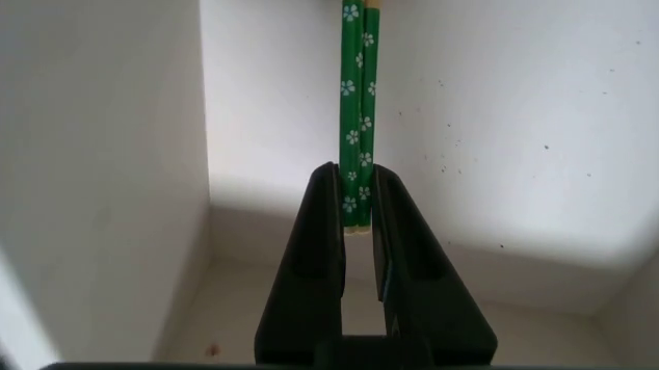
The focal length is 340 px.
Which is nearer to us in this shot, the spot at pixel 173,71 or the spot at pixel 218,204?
the spot at pixel 173,71
